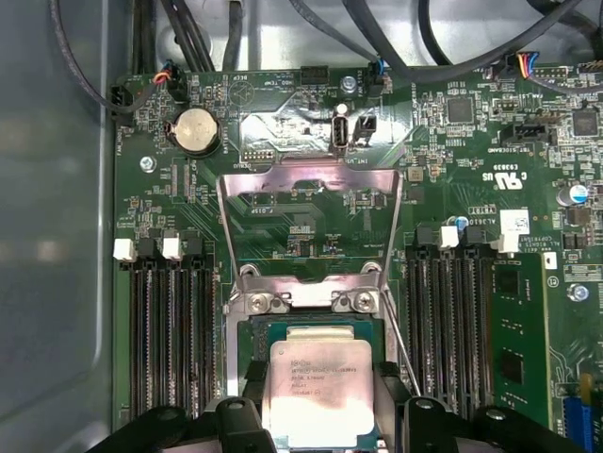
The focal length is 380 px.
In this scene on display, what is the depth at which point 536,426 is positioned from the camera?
98 millimetres

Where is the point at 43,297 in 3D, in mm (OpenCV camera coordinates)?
(-89, 23, 129)

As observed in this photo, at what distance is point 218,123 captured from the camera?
17.1 cm

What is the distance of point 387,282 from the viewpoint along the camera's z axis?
0.551 feet

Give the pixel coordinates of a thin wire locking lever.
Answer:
(402, 343)

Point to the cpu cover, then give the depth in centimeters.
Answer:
[311,177], 16.9 centimeters

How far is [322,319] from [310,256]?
28mm

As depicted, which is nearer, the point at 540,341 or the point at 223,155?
the point at 540,341

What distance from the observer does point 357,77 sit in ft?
0.575

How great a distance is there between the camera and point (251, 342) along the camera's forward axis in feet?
0.541

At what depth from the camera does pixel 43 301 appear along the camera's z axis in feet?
0.425

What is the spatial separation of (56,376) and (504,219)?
0.195 m

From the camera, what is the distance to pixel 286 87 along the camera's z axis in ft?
0.576

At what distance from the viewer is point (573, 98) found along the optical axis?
6.83 inches

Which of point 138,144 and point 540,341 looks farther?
point 138,144

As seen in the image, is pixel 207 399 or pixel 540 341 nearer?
pixel 540 341

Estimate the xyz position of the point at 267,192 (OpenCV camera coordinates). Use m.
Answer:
(-0.015, -0.017, 0.174)

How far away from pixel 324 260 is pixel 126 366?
3.95 inches

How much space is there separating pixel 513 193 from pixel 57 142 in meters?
0.192
